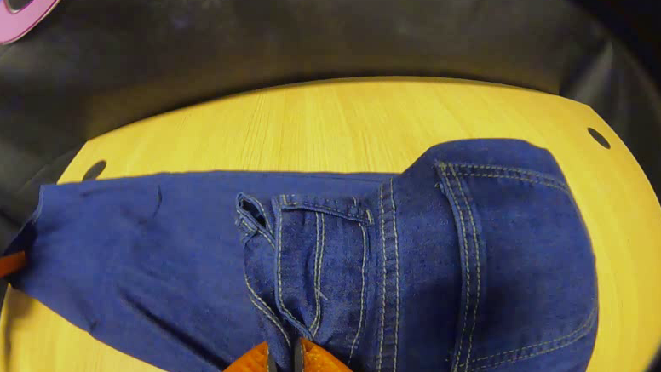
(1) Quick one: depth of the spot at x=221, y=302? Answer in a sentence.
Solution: The camera is 15.8cm from the spot at x=221, y=302.
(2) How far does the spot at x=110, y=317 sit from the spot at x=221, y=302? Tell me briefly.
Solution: 10.5cm
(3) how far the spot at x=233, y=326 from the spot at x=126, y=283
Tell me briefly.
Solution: roughly 10.3cm
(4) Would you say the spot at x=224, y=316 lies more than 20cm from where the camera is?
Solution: nope
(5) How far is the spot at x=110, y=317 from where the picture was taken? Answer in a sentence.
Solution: I'd say 13.9cm.
